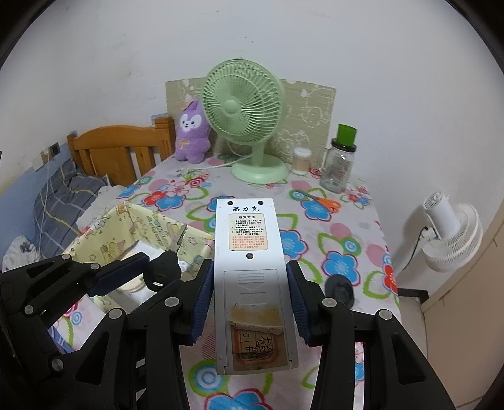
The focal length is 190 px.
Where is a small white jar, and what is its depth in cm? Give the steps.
Location: (302, 161)
Endpoints: (298, 175), (303, 147)
Size in the image = √((303 - 298)² + (175 - 147)²) = 28 px
Real size ≈ 8.8 cm
Depth = focal length × real size / size in the image = 190 × 8.8 / 28 = 59.7 cm
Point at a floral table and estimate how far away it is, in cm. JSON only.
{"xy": [340, 230], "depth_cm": 40.1}
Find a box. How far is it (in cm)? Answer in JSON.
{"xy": [132, 233], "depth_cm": 31.8}
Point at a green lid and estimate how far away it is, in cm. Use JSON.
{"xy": [346, 135], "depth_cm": 42.1}
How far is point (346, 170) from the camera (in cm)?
47.2
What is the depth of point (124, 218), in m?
0.296
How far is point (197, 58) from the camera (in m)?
0.485
